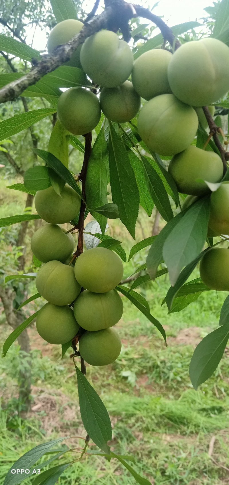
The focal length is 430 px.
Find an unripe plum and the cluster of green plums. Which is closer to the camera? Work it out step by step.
Unripe plum: pixel (167, 124), depth ~ 28.0 cm
Cluster of green plums: pixel (76, 283), depth ~ 36.8 cm
Depths: 28.0 < 36.8
Closer: unripe plum
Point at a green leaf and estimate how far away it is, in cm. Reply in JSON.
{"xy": [123, 182], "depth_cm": 37.4}
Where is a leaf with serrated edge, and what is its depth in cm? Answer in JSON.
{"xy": [93, 413], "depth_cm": 40.6}
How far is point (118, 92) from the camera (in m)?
0.311
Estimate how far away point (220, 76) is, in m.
0.274
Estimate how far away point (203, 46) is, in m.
0.274
